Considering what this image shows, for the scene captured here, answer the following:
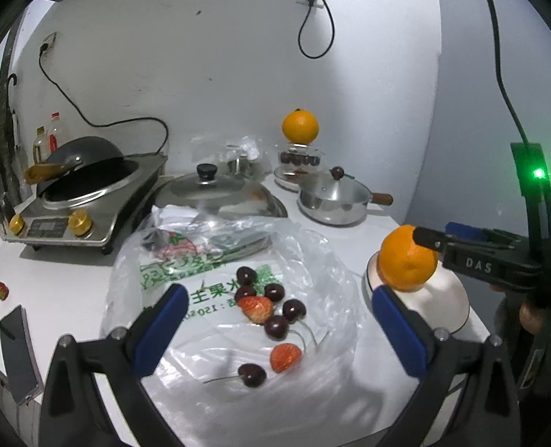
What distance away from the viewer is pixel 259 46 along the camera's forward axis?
1.638ft

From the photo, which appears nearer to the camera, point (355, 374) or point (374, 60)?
point (355, 374)

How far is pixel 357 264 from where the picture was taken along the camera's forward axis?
1.155 feet

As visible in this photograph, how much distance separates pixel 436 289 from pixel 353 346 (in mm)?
200

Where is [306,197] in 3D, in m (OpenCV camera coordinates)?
(0.063, -0.052, 0.444)

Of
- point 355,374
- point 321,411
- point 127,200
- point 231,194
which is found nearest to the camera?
point 321,411

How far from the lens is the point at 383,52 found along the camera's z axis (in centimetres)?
52.6

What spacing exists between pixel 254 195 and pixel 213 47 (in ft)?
1.580

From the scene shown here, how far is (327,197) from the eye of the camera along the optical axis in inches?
17.59

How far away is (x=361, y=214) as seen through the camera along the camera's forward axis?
1.467 feet

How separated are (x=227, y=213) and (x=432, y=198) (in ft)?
1.817

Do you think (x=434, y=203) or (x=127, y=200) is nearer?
(x=127, y=200)

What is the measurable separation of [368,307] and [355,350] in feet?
0.242

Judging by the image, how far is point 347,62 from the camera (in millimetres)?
548

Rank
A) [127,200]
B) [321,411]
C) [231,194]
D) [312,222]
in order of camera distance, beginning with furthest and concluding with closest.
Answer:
[312,222] → [231,194] → [127,200] → [321,411]

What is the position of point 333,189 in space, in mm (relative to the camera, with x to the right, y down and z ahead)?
(121, -72, 455)

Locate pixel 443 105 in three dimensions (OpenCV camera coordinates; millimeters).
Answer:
(463, -329, 421)

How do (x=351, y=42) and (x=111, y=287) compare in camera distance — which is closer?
(x=111, y=287)

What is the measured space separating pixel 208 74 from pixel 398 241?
2.090 ft

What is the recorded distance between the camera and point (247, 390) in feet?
0.556

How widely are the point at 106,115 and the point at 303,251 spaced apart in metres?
0.740

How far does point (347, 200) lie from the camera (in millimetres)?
480

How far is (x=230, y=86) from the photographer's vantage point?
0.554m
